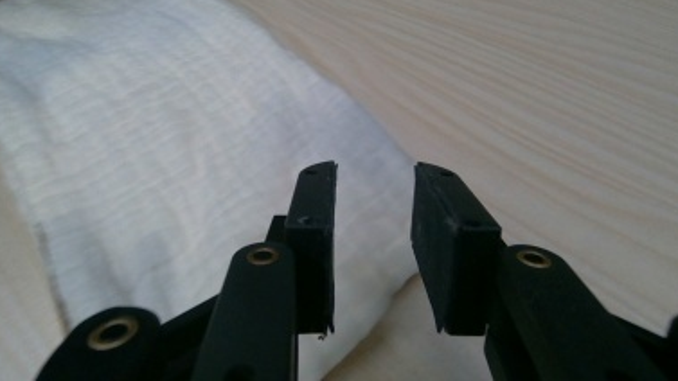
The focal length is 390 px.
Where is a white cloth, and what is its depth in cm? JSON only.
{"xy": [162, 119], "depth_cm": 19.3}
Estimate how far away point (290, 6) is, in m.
0.245
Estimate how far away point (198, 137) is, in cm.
18.6
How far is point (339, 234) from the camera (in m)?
0.155
